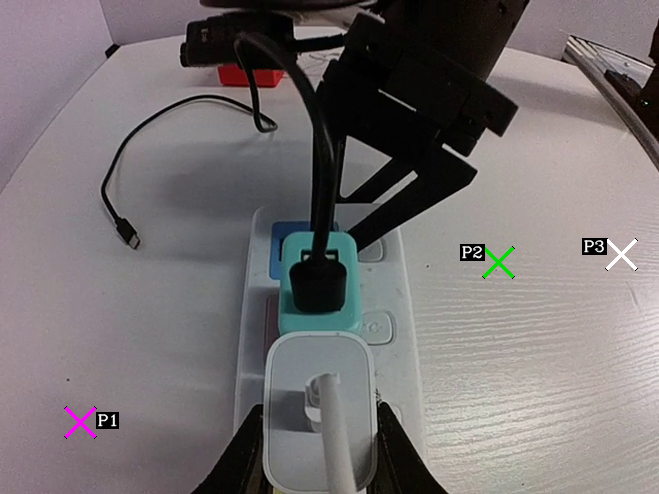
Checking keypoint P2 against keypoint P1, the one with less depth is keypoint P1.
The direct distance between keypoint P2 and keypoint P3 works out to 4.7 in.
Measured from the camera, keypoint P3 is 7.8 in away.
